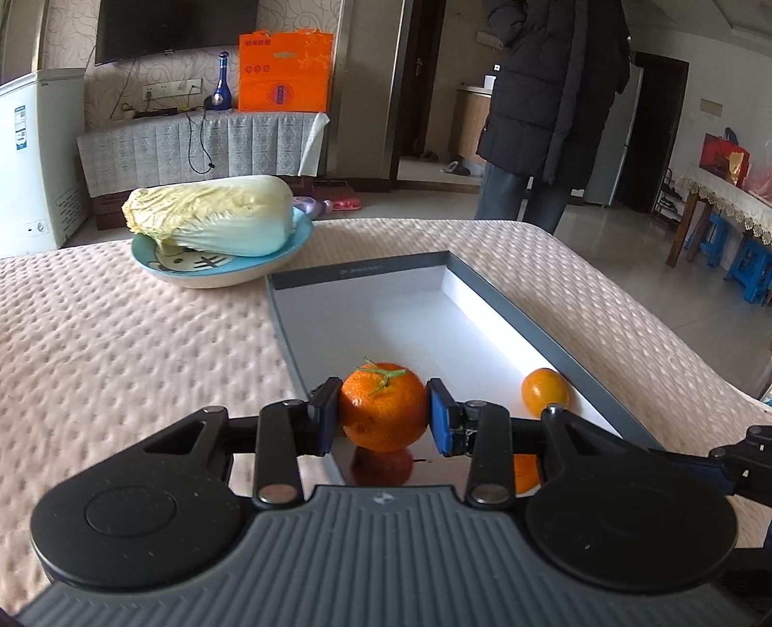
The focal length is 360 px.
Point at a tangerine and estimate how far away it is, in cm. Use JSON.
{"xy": [382, 408], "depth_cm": 12.2}
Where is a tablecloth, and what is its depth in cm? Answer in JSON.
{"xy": [121, 347], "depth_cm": 23.4}
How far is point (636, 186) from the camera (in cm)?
310.9
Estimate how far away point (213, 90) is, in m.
1.53
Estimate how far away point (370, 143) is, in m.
1.99
